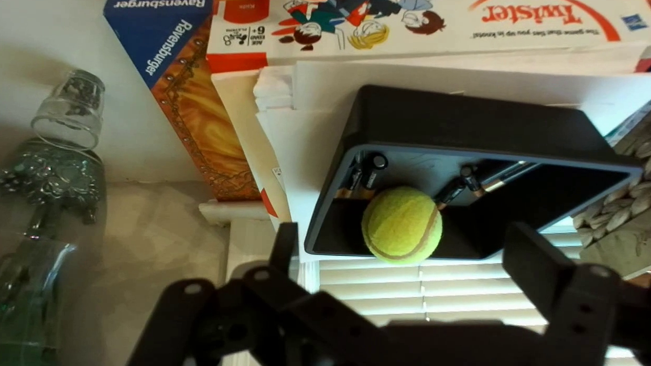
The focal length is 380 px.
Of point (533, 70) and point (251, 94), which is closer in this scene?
point (533, 70)

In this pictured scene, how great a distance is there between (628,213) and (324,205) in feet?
1.050

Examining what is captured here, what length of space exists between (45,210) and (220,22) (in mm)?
344

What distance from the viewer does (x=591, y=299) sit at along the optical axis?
0.095 m

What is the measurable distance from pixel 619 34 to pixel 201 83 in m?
0.281

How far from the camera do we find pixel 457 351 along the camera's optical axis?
8.6 centimetres

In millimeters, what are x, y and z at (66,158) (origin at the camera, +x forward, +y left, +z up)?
(433, 288, 27)

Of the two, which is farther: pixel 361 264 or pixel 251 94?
pixel 361 264

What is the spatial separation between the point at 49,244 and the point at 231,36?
0.330m

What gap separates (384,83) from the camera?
21.6 centimetres

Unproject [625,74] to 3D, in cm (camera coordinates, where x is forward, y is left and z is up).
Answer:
(21.6, -17.0, 6.1)

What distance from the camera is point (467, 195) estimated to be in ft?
1.094

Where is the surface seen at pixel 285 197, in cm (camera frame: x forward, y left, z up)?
(36.0, 3.7, -1.4)

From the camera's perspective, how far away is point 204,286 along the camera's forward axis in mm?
109

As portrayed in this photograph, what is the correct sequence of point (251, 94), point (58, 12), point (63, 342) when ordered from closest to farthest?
point (251, 94), point (58, 12), point (63, 342)

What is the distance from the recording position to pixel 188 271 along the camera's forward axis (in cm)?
48.0

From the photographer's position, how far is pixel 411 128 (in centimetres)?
19.4

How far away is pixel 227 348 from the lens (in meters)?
0.114

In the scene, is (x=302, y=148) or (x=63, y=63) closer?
(x=302, y=148)

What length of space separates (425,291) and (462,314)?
0.050 meters

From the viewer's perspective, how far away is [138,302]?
46.4 cm

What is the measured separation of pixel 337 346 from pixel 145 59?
0.888ft

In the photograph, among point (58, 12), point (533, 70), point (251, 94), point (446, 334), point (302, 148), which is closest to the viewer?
point (446, 334)
